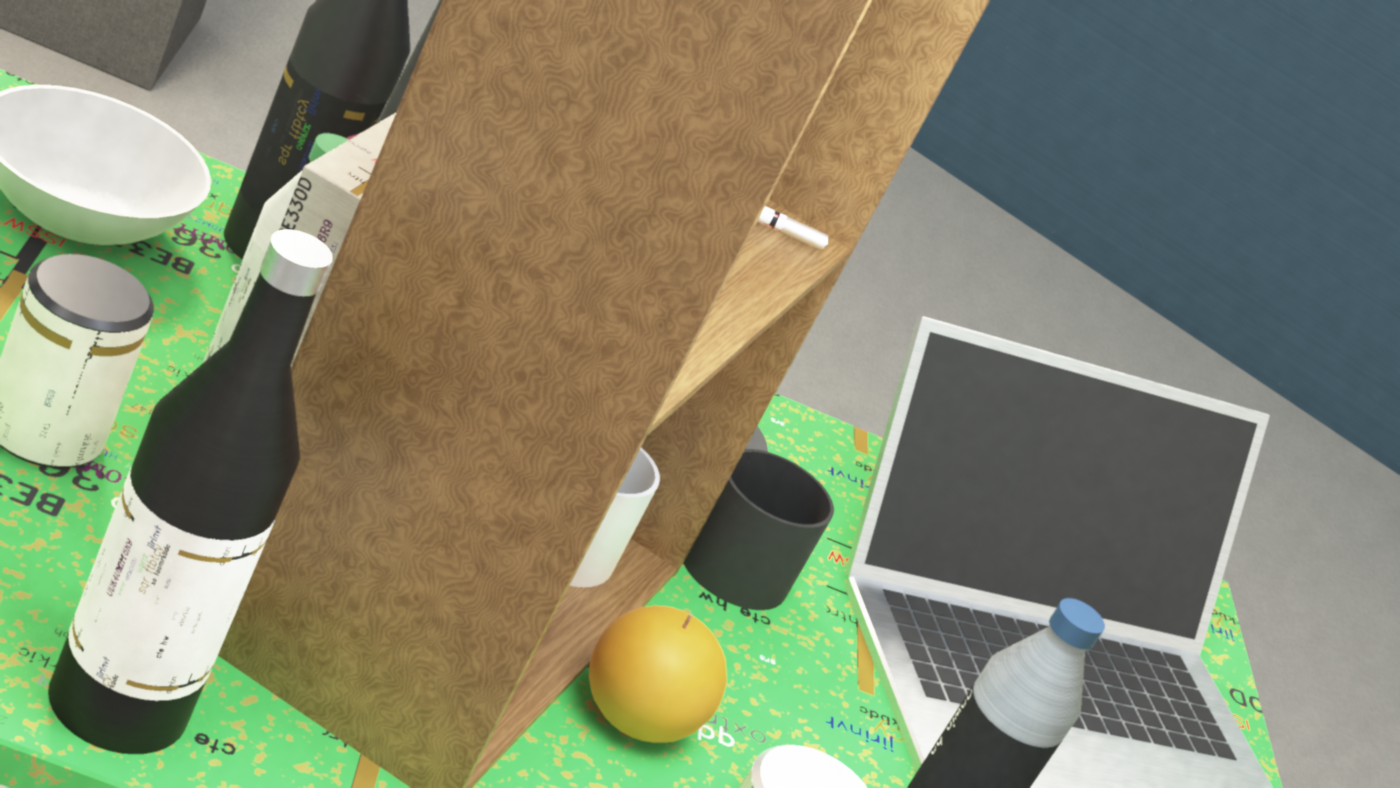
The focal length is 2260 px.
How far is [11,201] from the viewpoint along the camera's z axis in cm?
152.7

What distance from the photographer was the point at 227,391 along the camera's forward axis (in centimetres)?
108.6

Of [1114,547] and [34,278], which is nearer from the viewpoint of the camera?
[34,278]

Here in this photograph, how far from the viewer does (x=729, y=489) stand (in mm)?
1514

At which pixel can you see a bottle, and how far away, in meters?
[1016,708], 1.328 meters

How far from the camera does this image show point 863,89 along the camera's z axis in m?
1.365

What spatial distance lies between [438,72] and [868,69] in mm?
351

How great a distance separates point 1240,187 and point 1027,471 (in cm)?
308.8

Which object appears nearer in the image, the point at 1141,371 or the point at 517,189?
the point at 517,189

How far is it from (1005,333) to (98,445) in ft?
10.218

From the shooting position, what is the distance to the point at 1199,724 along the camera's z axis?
164.6 cm

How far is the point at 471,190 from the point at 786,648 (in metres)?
0.521

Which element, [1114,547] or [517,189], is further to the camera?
[1114,547]

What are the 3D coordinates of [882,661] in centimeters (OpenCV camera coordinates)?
(12.4, 18.2, 153.9)

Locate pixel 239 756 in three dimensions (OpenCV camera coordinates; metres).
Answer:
(-0.248, 0.195, 1.217)

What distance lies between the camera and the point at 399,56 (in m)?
1.561

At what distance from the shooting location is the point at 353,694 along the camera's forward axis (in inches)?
49.08

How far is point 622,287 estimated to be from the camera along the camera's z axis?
3.601 ft
